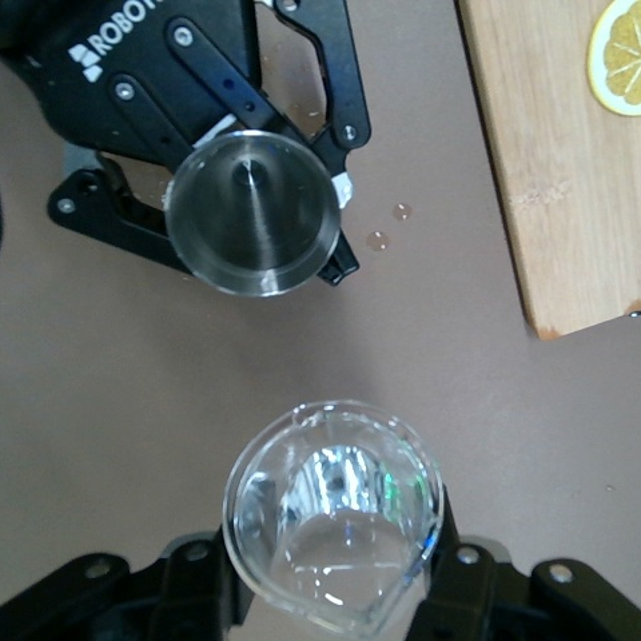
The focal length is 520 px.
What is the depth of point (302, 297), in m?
0.31
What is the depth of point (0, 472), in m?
0.34
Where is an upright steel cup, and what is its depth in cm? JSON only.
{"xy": [254, 211], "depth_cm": 14.4}
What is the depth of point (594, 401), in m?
0.37
